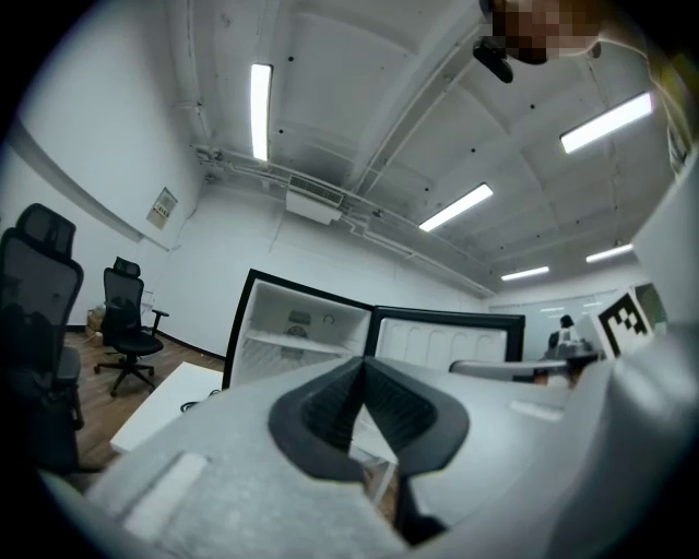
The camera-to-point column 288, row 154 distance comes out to 2.3 meters.
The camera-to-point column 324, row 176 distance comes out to 2.7 meters.
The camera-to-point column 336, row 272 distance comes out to 3.2 meters.
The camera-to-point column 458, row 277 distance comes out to 4.0 meters.
